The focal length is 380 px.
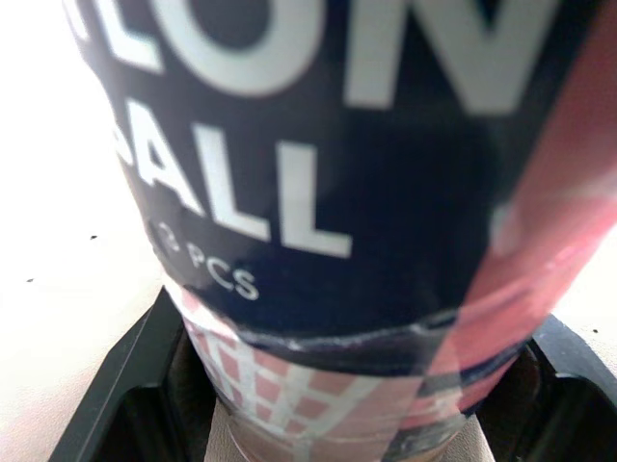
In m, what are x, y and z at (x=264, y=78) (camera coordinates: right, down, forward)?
(-0.004, -0.013, 0.033)

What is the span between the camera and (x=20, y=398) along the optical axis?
8.1cm

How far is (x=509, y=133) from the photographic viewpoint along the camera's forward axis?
0.109ft

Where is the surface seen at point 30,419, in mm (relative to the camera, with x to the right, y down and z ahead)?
(-58, 39, 78)

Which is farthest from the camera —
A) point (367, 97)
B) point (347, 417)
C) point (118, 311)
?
point (118, 311)

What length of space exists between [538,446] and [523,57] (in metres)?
0.063

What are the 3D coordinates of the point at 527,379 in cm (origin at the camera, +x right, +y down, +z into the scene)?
(3.6, 2.5, 6.2)

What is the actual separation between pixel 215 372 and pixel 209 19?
2.00 inches

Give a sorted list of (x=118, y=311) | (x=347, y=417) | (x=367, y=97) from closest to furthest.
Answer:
(x=367, y=97), (x=347, y=417), (x=118, y=311)

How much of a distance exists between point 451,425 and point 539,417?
0.014 metres

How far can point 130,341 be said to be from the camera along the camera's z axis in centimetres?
6.3

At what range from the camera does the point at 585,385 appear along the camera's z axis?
2.25 inches

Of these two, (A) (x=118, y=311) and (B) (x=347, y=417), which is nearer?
(B) (x=347, y=417)

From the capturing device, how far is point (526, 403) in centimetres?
6.2

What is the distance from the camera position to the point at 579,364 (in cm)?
5.9

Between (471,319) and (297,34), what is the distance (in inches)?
1.47

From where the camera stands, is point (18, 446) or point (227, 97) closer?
point (227, 97)

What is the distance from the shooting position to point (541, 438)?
6.2 cm

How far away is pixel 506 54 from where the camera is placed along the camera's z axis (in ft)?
0.100

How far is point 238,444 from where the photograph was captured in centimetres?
7.5

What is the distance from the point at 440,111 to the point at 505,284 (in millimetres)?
23

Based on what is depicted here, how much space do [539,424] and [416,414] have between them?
22 millimetres
